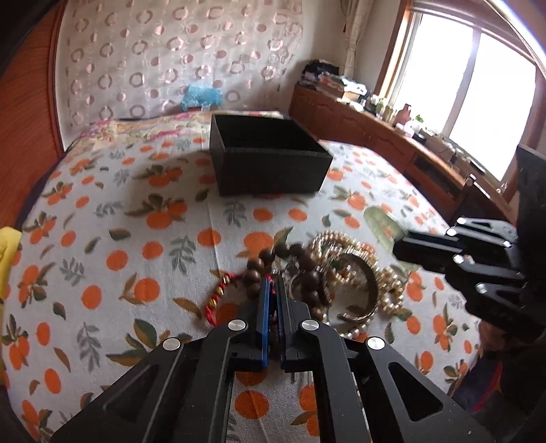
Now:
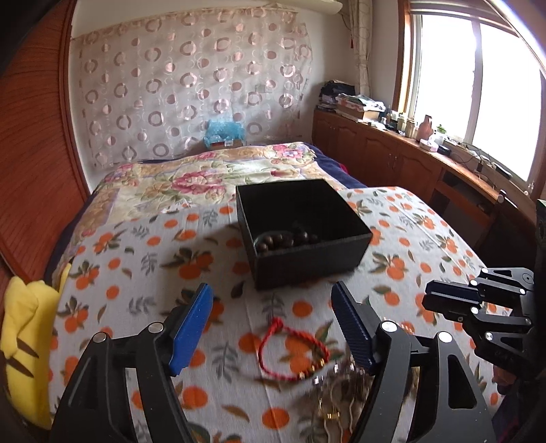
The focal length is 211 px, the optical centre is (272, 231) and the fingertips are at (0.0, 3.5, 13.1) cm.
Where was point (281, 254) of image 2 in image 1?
[247, 153]
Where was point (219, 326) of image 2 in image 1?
[180, 222]
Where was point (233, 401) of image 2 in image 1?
[186, 295]
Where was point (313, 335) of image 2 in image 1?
[272, 236]
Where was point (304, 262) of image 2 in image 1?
[267, 168]
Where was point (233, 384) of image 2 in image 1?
[188, 276]
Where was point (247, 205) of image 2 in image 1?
[221, 127]
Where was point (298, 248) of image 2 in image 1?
[263, 150]
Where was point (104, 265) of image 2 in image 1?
[78, 182]
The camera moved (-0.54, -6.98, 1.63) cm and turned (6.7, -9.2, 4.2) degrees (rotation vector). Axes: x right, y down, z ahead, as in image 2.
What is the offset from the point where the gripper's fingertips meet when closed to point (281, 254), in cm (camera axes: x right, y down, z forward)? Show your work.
Match in image 1: (247, 153)
Lens distortion: small
With the camera's turn undone = (247, 153) rotated by (-6.7, 9.2, -4.2) degrees = (277, 181)
Shift in y = 181 − 254 = -73 px
Pixels from centre = 181 − 231 = -50 px
Depth = (focal length × move down − pixels from centre × move ahead) ÷ shift = (211 × (-6.98) − (-50) × 1.63) ÷ (-73) = (-1472.78 − (-81.5)) ÷ (-73) = -1391.28 ÷ (-73) = 19.1 cm
Right of the camera = (x − centre x) × depth ÷ focal length = (281 − 272) × 19.1 ÷ 211 = 0.8 cm
Down from the camera = (y − centre y) × depth ÷ focal length = (254 − 231) × 19.1 ÷ 211 = 2.1 cm
From the fingertips = (right, down, depth) − fingertips = (0.8, 2.1, 19.1) − (0.0, 3.5, 13.1) = (0.8, -1.4, 6.0) cm
Between the fingers? no
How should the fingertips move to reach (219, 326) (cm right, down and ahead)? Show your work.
Match in image 1: (180, 222)
Lens distortion: too large to triangulate
Depth ≈ 17.9 cm
Right of the camera ≈ -5.0 cm
Down from the camera ≈ 8.9 cm
From the fingertips = (right, down, depth) − fingertips = (-5.0, 8.9, 17.9) − (0.0, 3.5, 13.1) = (-5.0, 5.4, 4.8) cm
Between the fingers? no
